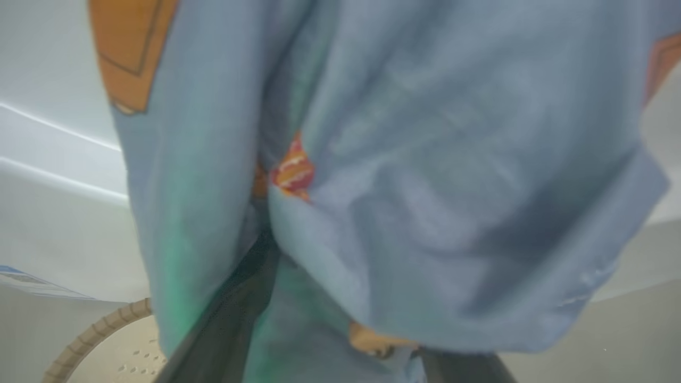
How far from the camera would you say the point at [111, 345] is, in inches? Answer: It's 6 in away.
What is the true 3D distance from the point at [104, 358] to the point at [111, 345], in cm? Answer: Roughly 1 cm.
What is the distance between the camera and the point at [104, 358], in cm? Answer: The camera is 15 cm from the point at [104, 358].
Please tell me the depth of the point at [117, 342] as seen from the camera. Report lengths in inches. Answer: Approximately 6 in.
